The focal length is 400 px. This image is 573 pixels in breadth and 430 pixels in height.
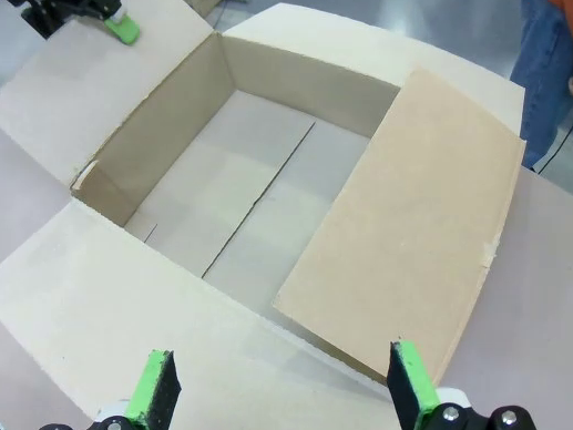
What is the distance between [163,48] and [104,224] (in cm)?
20.5

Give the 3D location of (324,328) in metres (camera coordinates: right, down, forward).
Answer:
(0.023, 0.069, 0.237)

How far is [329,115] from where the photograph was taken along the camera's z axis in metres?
0.47

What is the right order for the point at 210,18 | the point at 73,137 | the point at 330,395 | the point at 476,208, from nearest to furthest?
the point at 330,395 → the point at 476,208 → the point at 73,137 → the point at 210,18

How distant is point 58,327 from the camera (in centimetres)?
25.9

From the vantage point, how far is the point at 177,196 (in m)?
0.45

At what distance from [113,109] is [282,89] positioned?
7.92 inches

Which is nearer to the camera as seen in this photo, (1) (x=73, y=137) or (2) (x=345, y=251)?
(2) (x=345, y=251)

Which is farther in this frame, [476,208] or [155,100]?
[155,100]

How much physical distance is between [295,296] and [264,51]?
11.82 inches

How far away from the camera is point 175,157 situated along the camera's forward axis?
473 millimetres

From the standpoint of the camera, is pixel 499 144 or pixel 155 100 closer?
pixel 499 144

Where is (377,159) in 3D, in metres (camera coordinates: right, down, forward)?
(0.066, -0.041, 0.283)

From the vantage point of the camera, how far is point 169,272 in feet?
0.98

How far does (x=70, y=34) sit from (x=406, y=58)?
35.1cm

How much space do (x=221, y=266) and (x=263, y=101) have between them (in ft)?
0.74

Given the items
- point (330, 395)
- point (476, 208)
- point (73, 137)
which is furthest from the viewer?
point (73, 137)

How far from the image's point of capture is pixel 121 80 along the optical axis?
371mm

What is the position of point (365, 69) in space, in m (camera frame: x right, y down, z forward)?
(0.080, -0.147, 0.381)

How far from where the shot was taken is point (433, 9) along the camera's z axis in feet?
5.73

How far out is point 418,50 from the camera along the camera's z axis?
42.0 cm

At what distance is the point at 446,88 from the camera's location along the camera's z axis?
317mm

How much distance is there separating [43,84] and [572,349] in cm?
58.8
